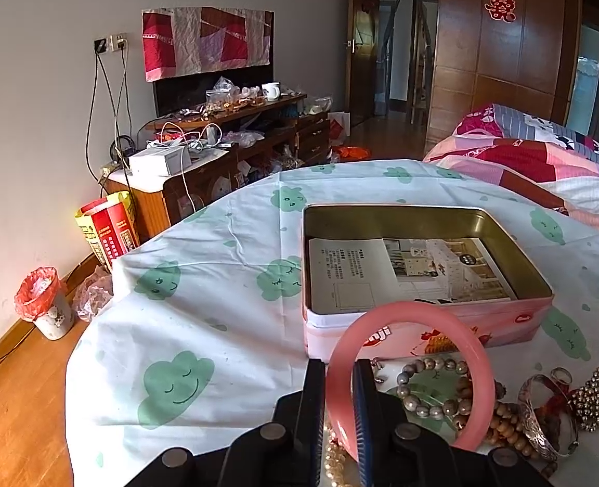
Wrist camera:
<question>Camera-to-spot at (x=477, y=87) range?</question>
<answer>Approx. 244 cm</answer>
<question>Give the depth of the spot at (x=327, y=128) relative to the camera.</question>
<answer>Approx. 217 cm</answer>
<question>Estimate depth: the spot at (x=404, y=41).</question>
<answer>Approx. 398 cm</answer>
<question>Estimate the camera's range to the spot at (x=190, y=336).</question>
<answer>Approx. 22 cm</answer>
